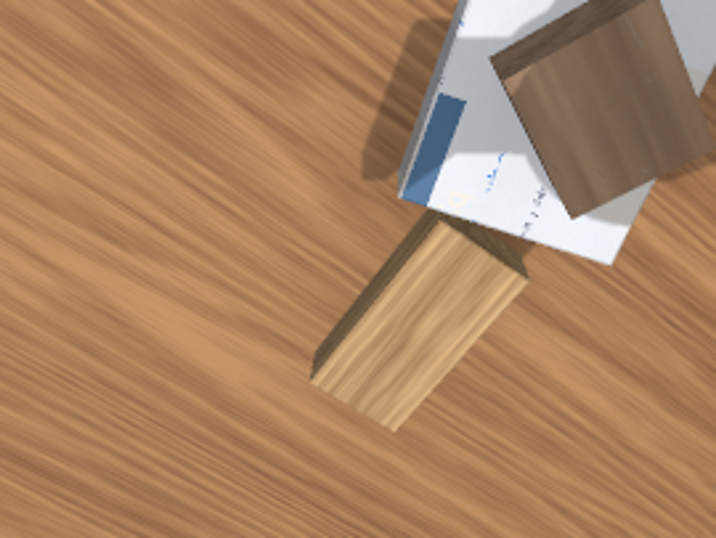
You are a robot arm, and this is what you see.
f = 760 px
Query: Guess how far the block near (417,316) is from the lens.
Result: Approximately 21.4 cm
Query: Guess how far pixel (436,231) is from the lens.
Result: Approximately 20.3 cm
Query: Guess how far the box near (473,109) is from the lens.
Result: Approximately 18.6 cm
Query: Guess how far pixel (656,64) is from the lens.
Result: Approximately 15.4 cm
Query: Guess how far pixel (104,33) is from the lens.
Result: Approximately 20.4 cm
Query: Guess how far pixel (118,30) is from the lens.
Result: Approximately 20.4 cm
